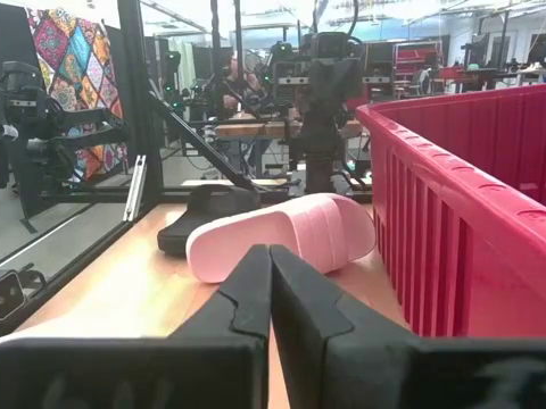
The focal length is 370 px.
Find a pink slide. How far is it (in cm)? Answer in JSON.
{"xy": [320, 223], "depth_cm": 45.6}
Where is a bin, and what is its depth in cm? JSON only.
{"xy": [486, 157], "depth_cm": 53.2}
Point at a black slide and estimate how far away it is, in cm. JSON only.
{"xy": [218, 200], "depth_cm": 66.7}
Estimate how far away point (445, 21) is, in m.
4.682
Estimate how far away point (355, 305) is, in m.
0.069
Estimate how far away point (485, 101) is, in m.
0.513
